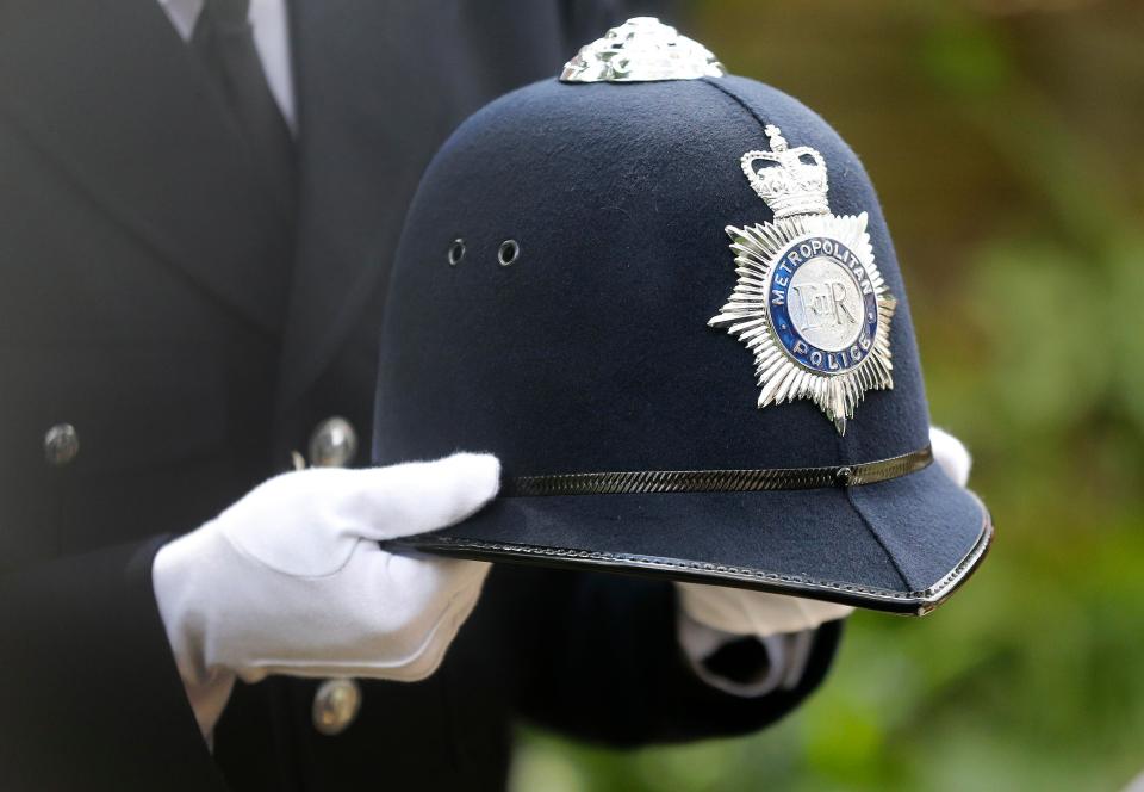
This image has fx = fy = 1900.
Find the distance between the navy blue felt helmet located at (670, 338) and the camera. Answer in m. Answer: That's 0.762 m.
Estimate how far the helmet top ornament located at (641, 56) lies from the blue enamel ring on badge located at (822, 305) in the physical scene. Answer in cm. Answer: roughly 13.7 cm
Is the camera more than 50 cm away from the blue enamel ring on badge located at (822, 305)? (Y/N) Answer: Y
